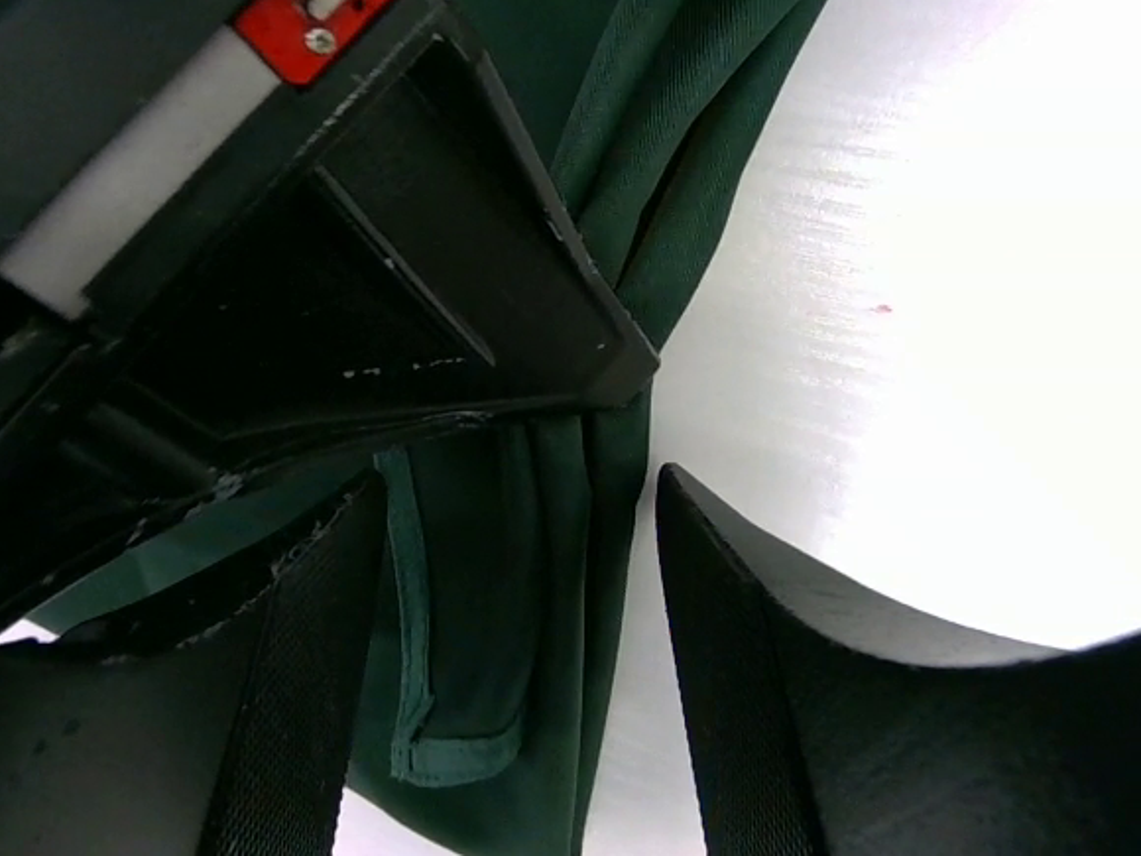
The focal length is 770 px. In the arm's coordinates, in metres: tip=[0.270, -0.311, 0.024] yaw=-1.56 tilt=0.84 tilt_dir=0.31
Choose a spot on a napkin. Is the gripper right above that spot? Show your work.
Napkin: pixel (551, 681)
Where the gripper would land: (520, 479)
Offset right in the picture ≈ 0.006 m
Offset up in the picture ≈ -0.042 m
Picture right, in the arm's axes = (cos(yaw), sin(yaw)) = (cos(-1.56), sin(-1.56)) = (0.011, -1.000)
Picture up, in the arm's axes = (-sin(yaw), cos(yaw)) = (1.000, 0.011)
Move = offset right × picture right + offset up × picture up = 0.006 × (0.011, -1.000) + (-0.042) × (1.000, 0.011) = (-0.042, -0.006) m
Goal = tip + move = (0.270, -0.311) + (-0.042, -0.006) = (0.228, -0.317) m
Distance to move = √((-0.042)² + (-0.006)²) = 0.042 m
Lined up (within 0.02 m)? 0.042 ≥ 0.02, so no
